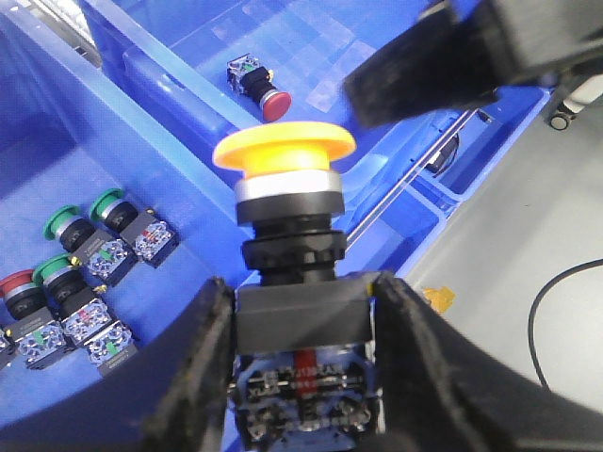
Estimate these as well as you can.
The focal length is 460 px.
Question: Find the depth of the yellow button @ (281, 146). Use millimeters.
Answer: About 112 millimeters.

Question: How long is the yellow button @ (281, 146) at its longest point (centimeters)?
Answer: About 4 centimeters.

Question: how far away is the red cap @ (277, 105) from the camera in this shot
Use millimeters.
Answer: About 524 millimeters.

